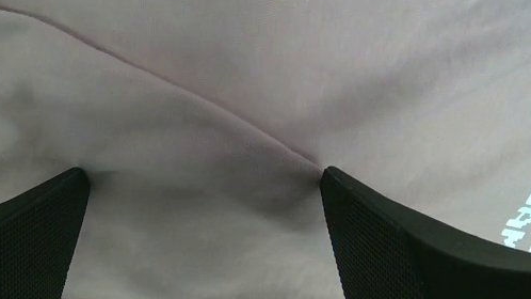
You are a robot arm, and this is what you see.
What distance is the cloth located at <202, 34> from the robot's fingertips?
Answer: Roughly 50 mm.
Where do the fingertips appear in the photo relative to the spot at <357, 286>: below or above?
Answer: Above.
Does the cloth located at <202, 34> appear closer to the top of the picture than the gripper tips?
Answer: Yes.
